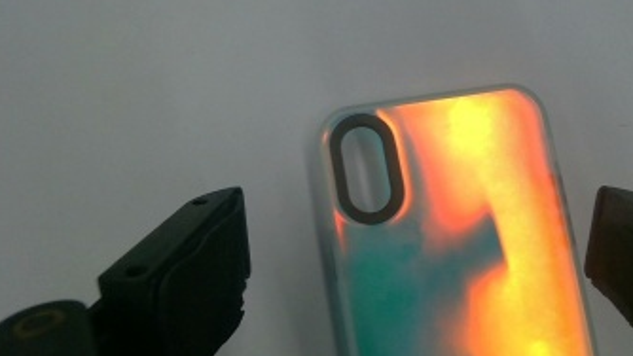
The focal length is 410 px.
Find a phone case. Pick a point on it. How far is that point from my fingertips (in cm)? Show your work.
Where the fingertips would meet: at (412, 203), depth ≈ 11.2 cm
Phone case: at (457, 302), depth ≈ 12.6 cm
Forward = object depth - fingertip depth = 12.6 - 11.2 = 1.4 cm
Right of the fingertips ≈ 1.5 cm
Down from the fingertips ≈ 3.1 cm
Total distance = sqrt(forward^2 + right^2 + down^2) = sqrt(1.4^2 + 1.5^2 + 3.1^2) = 3.7 cm
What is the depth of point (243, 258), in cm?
8.8
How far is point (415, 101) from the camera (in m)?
0.14
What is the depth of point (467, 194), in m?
0.13
